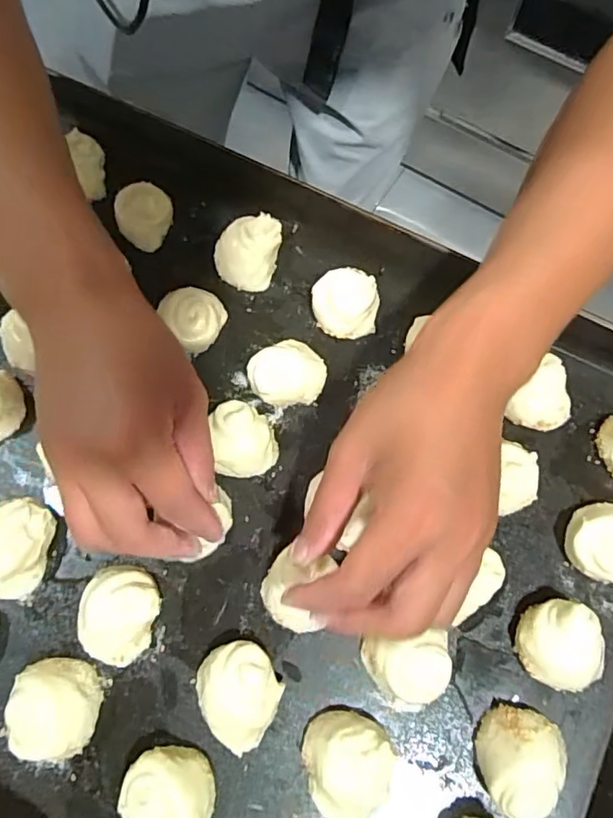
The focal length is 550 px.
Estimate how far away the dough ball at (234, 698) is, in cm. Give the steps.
Opposite edges: (239, 639), (239, 757)
True size ≈ 6.1 cm
Apparent size = 757 − 639 = 118 px
Distance from the camera = focal length × true size / apparent size = 550 × 6.1 / 118 = 28.4 cm
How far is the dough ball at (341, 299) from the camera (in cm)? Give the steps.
Opposite edges: (345, 267), (345, 340)
True size ≈ 4.9 cm
Apparent size = 340 − 267 = 73 px
Distance from the camera = focal length × true size / apparent size = 550 × 4.9 / 73 = 36.9 cm
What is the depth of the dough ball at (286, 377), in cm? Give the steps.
Opposite edges: (246, 373), (327, 373)
True size ≈ 5.1 cm
Apparent size = 327 − 246 = 81 px
Distance from the camera = focal length × true size / apparent size = 550 × 5.1 / 81 = 34.6 cm
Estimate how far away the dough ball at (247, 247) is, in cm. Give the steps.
Opposite edges: (249, 215), (249, 293)
True size ≈ 5.3 cm
Apparent size = 293 − 215 = 78 px
Distance from the camera = focal length × true size / apparent size = 550 × 5.3 / 78 = 37.4 cm
